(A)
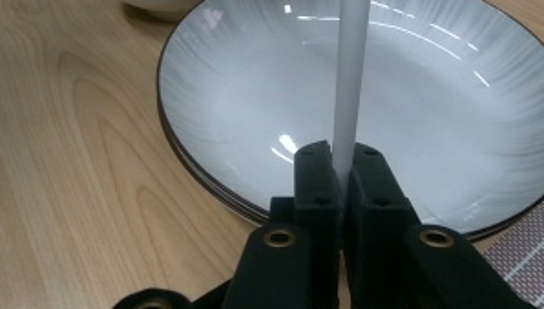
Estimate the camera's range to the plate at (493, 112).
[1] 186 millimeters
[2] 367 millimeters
[1]
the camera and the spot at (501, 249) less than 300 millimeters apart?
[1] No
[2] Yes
[2]
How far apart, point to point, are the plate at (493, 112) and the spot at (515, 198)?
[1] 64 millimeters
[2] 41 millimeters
[1]
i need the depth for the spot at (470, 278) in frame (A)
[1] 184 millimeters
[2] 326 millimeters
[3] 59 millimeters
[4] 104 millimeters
[3]
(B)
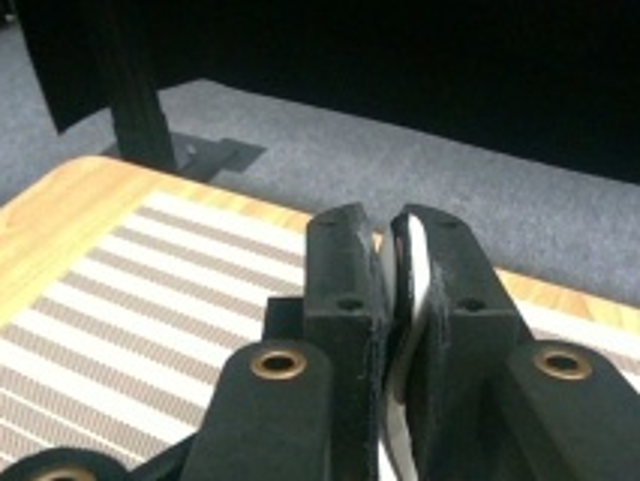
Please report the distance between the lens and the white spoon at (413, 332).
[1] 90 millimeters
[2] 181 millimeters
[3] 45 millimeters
[1]
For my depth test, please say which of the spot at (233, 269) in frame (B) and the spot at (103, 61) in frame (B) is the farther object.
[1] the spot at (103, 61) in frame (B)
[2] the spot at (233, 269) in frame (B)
[1]
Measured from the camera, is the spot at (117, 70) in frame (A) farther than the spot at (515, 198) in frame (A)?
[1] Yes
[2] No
[1]
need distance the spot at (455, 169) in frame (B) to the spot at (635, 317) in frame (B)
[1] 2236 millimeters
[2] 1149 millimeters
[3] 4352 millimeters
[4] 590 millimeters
[2]
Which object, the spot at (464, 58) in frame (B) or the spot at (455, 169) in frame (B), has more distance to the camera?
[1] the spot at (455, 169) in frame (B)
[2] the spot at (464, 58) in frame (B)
[1]
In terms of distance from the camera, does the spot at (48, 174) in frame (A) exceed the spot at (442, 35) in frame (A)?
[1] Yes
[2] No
[2]
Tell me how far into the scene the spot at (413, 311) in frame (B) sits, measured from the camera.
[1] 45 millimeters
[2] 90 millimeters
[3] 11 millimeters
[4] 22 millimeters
[2]
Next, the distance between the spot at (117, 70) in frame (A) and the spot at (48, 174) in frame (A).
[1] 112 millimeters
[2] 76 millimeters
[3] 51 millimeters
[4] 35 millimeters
[2]
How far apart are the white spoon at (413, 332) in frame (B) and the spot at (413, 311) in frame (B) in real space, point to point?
3 millimeters
